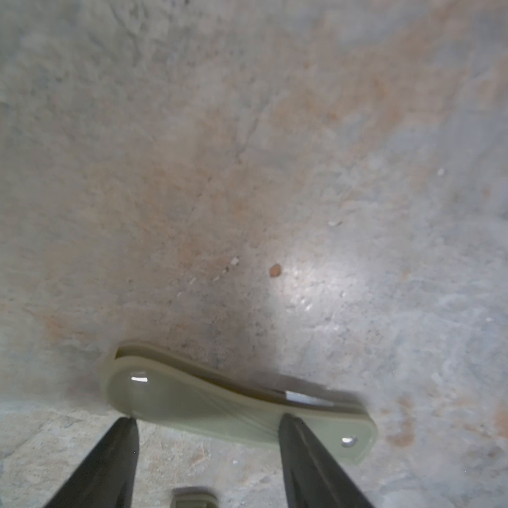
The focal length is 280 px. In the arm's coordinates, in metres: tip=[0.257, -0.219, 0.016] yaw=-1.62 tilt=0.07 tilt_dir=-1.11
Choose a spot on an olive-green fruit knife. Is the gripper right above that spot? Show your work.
Olive-green fruit knife: at (211, 400)
Going straight down, the gripper lands at: (211, 426)
Offset right in the image ≈ 0.000 m
Offset up in the image ≈ 0.012 m
Image right, in the arm's axes = (cos(yaw), sin(yaw)) = (cos(-1.62), sin(-1.62)) = (-0.049, -0.999)
Image up, in the arm's axes = (-sin(yaw), cos(yaw)) = (0.999, -0.049)
Move = offset right × image right + offset up × image up = 0.000 × (-0.049, -0.999) + 0.012 × (0.999, -0.049) = (0.012, -0.001) m
Goal = tip + move = (0.257, -0.219) + (0.012, -0.001) = (0.269, -0.220) m
Distance to move = √(0.012² + (-0.001)²) = 0.012 m
Lined up (within 0.02 m)? 0.012 < 0.02, so yes
